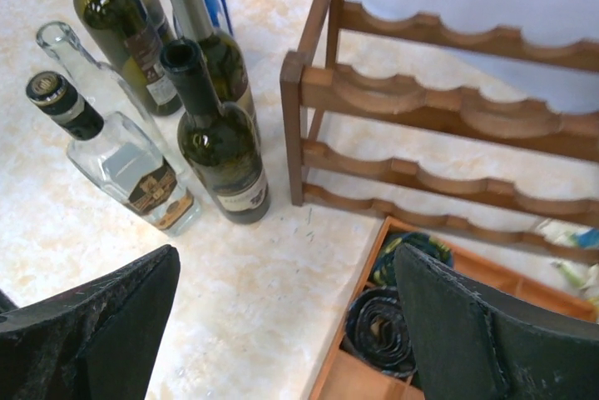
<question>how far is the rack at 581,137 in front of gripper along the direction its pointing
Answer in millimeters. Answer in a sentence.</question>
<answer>To be level with the rack at 581,137, the gripper must still advance 116 millimeters.</answer>
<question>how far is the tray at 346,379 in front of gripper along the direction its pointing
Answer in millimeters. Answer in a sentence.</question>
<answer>To be level with the tray at 346,379, the gripper must still advance 35 millimeters.</answer>
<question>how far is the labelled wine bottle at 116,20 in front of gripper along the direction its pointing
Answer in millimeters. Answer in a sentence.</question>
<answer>To be level with the labelled wine bottle at 116,20, the gripper must still advance 336 millimeters.</answer>
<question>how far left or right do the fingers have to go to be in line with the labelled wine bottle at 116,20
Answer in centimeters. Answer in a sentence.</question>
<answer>The arm's lateral step to align the jaws with the labelled wine bottle at 116,20 is 19.9 centimeters left.</answer>
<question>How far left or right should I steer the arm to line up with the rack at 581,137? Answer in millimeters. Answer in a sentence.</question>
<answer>The side offset from the fingertips to the rack at 581,137 works out to 206 millimeters right.</answer>
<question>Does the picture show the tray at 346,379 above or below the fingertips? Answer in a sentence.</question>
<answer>The tray at 346,379 appears below the fingertips in the picture.</answer>
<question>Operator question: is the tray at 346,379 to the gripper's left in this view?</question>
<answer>No.</answer>
